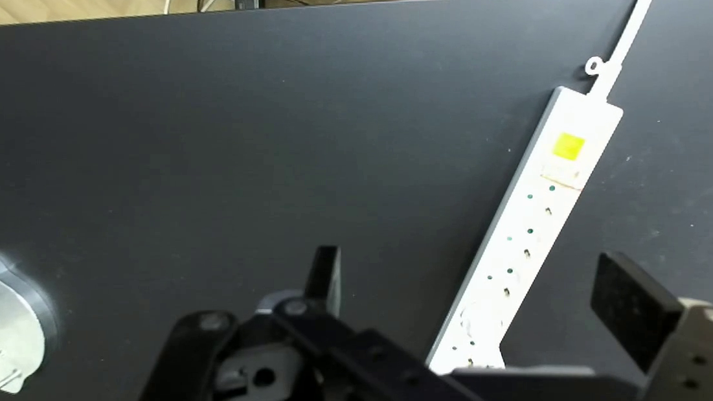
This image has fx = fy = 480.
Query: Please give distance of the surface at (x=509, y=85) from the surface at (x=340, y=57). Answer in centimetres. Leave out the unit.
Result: 15.1
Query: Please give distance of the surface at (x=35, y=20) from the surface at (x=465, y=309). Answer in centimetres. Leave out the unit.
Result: 152.4
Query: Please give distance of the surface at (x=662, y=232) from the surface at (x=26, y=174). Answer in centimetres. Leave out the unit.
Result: 66.2
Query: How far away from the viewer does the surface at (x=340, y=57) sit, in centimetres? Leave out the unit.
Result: 43.5
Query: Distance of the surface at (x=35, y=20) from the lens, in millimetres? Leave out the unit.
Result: 1408
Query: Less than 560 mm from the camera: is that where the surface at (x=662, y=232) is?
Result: Yes
